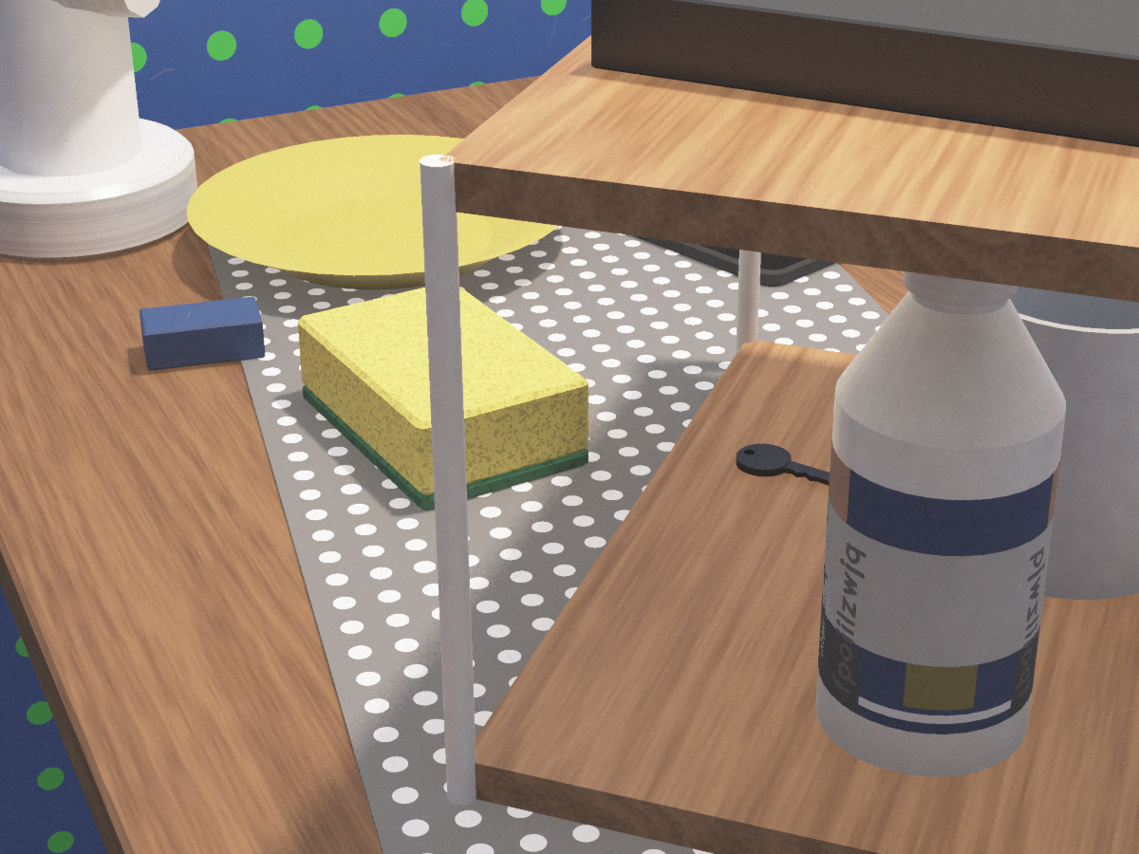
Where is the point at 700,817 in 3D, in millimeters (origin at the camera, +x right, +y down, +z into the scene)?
(37, 109, 560)

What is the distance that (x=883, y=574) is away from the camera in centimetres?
54.9

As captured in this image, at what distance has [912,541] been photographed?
1.771ft

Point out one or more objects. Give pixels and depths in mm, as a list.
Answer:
- bottle (938, 532): 536 mm
- key (775, 463): 733 mm

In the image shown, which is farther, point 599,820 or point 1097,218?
point 599,820

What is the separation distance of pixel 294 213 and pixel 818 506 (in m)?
0.378

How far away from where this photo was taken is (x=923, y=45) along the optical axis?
51.5cm

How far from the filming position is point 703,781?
1.877 ft

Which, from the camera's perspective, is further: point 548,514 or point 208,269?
point 208,269

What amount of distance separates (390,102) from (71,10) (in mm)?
267

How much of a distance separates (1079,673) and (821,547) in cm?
10.4

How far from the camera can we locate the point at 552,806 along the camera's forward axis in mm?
577

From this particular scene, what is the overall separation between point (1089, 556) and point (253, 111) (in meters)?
0.699

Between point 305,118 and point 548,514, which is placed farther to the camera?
point 305,118

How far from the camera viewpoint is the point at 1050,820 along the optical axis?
1.823ft

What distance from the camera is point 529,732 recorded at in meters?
0.593

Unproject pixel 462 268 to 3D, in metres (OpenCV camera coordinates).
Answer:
(-0.048, -0.071, 0.899)

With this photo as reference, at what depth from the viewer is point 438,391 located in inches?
20.54
